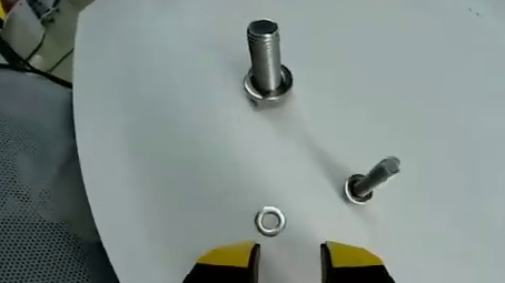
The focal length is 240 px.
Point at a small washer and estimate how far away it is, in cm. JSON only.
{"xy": [269, 221], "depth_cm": 14.8}
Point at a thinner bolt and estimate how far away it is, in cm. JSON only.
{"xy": [372, 178], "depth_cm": 11.6}
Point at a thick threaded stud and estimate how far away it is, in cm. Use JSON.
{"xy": [265, 62], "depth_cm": 14.2}
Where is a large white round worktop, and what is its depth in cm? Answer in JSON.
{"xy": [463, 41], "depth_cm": 22.6}
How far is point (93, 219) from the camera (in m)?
0.15
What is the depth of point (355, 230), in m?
0.14
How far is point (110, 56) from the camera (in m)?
0.22
